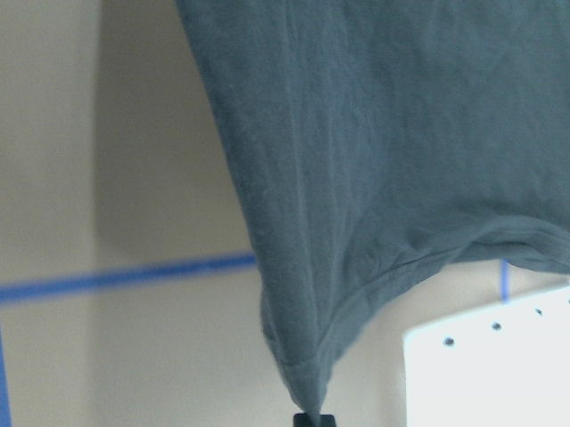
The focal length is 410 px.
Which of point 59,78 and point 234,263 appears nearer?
point 59,78

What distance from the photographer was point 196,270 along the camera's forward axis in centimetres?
27.3

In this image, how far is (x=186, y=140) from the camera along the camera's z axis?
0.846 ft

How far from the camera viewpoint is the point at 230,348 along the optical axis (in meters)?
0.290

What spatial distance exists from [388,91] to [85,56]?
189mm

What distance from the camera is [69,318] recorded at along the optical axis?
0.239 meters

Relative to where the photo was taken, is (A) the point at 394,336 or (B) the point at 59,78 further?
(A) the point at 394,336

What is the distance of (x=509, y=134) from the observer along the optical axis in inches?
12.86

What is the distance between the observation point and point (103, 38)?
8.91 inches

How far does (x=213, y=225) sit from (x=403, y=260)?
12.9 cm

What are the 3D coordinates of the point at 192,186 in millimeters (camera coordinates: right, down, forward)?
(-59, -19, 264)

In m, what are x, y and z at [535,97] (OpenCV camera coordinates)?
(0.202, -0.096, 0.334)

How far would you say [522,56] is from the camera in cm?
32.6

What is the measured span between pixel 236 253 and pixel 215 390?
98 mm

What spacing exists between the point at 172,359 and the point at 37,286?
3.71 inches

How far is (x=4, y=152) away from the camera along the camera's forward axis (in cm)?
21.3

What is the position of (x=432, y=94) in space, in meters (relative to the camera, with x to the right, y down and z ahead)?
(0.105, -0.087, 0.295)

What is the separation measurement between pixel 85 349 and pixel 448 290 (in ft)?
0.936

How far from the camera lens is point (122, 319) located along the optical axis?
0.832ft

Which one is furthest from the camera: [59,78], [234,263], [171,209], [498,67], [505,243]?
[505,243]

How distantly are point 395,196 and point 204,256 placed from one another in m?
0.138

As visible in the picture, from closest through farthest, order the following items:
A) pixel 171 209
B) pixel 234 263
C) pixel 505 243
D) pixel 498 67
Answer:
pixel 171 209 < pixel 234 263 < pixel 498 67 < pixel 505 243

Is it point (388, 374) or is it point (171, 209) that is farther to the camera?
point (388, 374)
